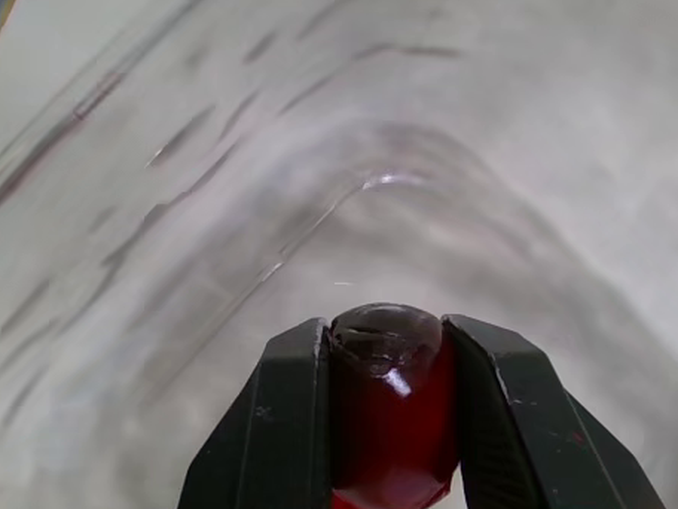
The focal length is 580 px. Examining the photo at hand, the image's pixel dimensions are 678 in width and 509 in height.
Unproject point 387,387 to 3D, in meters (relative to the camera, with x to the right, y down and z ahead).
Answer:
(0.007, 0.018, 0.079)

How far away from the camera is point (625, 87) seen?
136 mm

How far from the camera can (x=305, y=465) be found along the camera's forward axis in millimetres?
62

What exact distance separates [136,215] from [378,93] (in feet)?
0.196

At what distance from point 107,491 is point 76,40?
0.324ft

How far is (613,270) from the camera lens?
0.448 feet

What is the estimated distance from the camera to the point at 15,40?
0.415 feet

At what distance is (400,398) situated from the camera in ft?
0.260

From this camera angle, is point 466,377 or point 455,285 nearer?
point 466,377

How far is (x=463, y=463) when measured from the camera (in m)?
0.085

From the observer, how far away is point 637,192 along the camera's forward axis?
0.136 meters

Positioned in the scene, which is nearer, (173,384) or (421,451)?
(421,451)

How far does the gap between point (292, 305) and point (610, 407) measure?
0.262 feet

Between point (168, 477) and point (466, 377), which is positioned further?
point (168, 477)

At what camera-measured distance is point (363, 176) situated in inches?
5.27

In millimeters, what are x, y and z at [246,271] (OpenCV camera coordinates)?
(-21, 4, 132)

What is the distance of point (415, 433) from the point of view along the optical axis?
0.080m

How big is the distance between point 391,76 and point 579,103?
44 millimetres

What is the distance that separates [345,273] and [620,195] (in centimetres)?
6.6

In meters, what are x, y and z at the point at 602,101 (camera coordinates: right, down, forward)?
(0.061, -0.035, 0.136)

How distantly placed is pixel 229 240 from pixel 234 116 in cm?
2.7
